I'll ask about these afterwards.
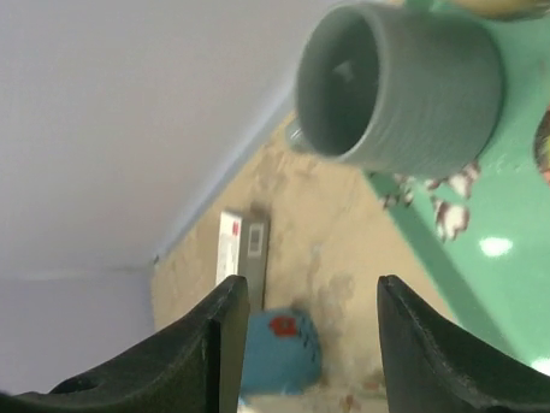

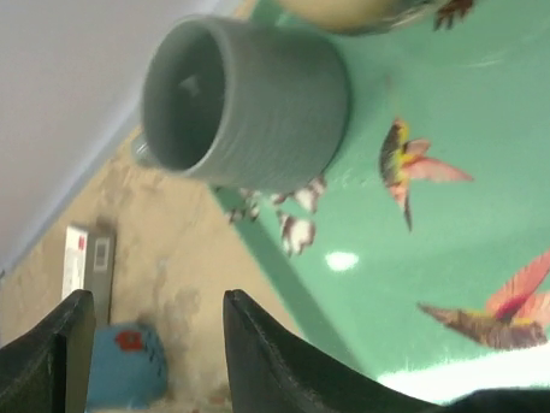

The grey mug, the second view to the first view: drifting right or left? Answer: right
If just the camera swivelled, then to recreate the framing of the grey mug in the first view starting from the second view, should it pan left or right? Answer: left
